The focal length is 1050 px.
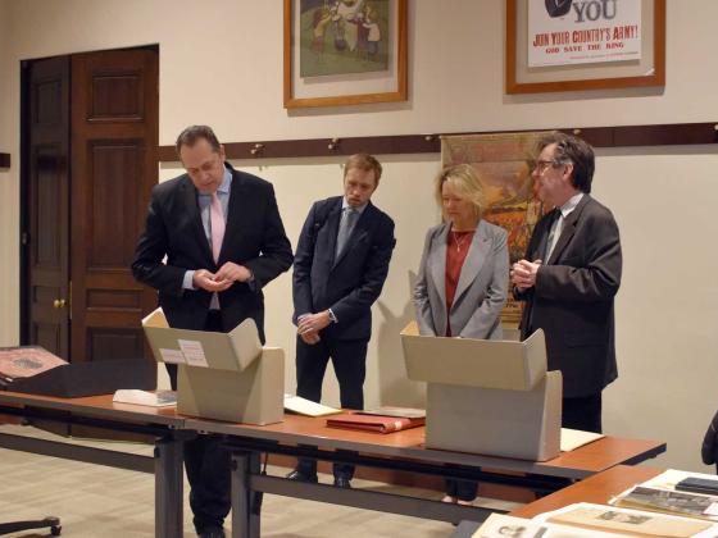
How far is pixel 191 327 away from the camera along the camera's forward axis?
4.06 meters

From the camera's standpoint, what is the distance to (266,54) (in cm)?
585

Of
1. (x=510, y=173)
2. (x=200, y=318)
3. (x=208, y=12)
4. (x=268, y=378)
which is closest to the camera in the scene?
(x=268, y=378)

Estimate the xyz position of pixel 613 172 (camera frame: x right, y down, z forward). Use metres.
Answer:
(1.16, -0.44, 4.77)

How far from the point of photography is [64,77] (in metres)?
6.74

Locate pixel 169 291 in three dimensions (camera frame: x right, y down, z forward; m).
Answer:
(-0.73, 0.09, 4.05)

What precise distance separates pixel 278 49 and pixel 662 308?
2542 mm

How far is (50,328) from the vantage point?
691 cm

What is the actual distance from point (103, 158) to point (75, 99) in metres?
0.44

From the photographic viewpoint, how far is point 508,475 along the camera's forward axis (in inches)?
112

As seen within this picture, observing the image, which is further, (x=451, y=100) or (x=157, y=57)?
(x=157, y=57)

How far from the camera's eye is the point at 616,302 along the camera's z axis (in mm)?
4774

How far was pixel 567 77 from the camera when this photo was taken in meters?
4.84

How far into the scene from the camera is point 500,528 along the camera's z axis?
1816 mm

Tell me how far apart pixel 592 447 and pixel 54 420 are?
1985mm

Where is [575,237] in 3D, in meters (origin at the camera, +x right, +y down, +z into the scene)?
(0.74, -0.11, 3.56)

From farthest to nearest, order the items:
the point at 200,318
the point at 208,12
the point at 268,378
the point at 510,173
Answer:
the point at 208,12 → the point at 510,173 → the point at 200,318 → the point at 268,378

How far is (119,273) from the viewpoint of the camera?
6.54 metres

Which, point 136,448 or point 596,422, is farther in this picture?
point 136,448

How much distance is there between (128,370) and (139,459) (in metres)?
0.39

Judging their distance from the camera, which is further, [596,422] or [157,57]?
[157,57]

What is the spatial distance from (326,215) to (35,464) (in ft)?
7.73

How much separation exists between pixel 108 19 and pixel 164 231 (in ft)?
9.18
